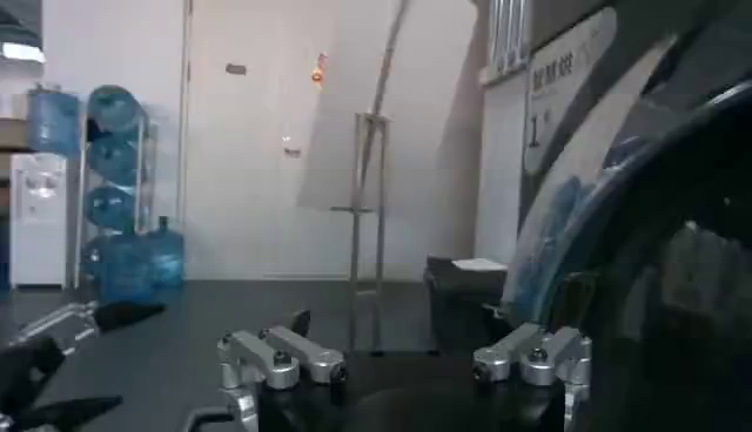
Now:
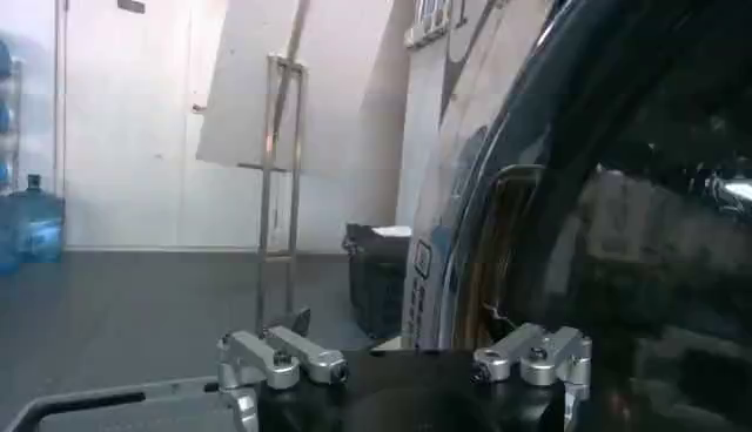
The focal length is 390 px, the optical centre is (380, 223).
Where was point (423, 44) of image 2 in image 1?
[497, 82]
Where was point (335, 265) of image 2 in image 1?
[417, 295]
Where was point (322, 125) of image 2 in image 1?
[404, 168]
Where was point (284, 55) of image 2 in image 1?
[370, 111]
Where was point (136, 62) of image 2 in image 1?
[241, 116]
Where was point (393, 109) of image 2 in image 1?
[468, 140]
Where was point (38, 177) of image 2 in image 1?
[166, 218]
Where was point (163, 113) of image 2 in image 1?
[262, 158]
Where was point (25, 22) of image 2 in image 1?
[161, 94]
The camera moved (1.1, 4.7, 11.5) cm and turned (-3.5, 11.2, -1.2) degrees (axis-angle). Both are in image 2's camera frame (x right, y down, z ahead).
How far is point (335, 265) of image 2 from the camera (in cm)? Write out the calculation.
In image 1: (417, 295)
Lens distortion: small
Corrected for the turn = (417, 295) rotated by (3.5, -11.2, 1.2) degrees = (339, 271)
Parallax in y = 271 − 265 = 6 px, too small to triangulate
Depth by eye ≈ 293.5 cm
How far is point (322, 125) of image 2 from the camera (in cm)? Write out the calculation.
In image 1: (404, 168)
Lens distortion: small
Corrected for the turn = (404, 168) rotated by (3.5, -11.2, 1.2) degrees = (329, 143)
Parallax in y = 143 − 125 = 18 px
Pixels from centre = 143 − 223 = -80 px
Depth = (focal length × move down − pixels from centre × move ahead) ÷ parallax = (390 × 4.7 − (-80) × 11.5) ÷ 18 = (1833 − (-920)) ÷ 18 = 2753 ÷ 18 = 152.9 cm
